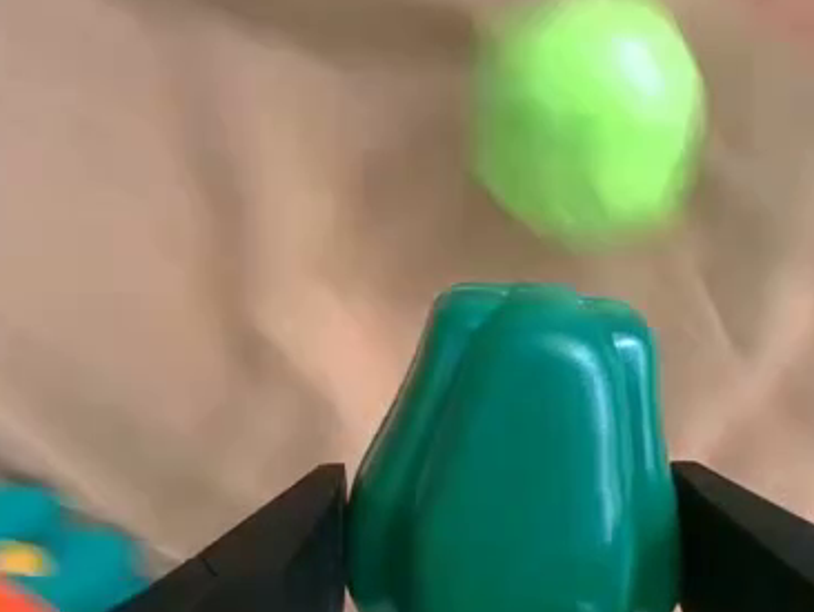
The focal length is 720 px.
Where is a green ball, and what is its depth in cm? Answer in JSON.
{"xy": [590, 112], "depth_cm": 13.8}
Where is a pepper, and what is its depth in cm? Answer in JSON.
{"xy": [510, 524], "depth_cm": 8.7}
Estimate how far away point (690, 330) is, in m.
0.188
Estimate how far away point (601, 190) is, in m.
0.148
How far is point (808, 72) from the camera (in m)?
0.166
